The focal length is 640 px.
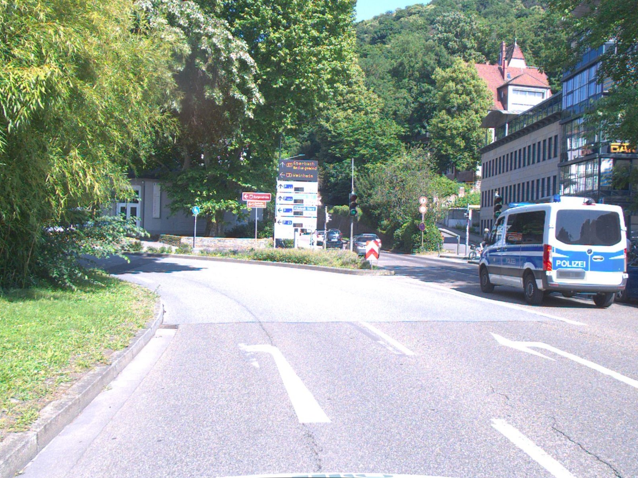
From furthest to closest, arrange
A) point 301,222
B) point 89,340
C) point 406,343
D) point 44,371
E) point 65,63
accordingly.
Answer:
point 301,222 → point 65,63 → point 406,343 → point 89,340 → point 44,371

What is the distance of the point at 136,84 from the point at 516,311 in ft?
30.8

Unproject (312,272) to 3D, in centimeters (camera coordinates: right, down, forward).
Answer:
(-26, 130, 2597)

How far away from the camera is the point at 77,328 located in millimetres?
8574

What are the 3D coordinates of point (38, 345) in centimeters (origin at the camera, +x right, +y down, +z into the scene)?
(-315, 114, 719)

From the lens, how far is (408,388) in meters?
6.47

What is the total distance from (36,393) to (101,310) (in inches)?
199

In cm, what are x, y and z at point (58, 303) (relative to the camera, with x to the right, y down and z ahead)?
(-457, 108, 1123)

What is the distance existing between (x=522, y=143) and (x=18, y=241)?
58.4 m

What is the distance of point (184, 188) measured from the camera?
179 ft

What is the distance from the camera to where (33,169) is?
1138 cm

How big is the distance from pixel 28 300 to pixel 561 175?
4873 cm

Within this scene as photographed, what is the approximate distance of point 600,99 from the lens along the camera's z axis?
16920 mm

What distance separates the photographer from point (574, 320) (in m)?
11.9

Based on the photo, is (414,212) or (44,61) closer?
(44,61)

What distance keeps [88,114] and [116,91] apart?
30.5 inches

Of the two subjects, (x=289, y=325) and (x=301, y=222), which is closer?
(x=289, y=325)

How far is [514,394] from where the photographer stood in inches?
247

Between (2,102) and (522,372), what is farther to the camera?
(2,102)

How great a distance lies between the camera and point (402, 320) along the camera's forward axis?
1146 centimetres

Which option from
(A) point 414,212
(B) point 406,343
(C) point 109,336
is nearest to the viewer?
(C) point 109,336

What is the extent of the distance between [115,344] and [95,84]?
5.84 m

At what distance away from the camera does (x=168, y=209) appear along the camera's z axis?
59.2m
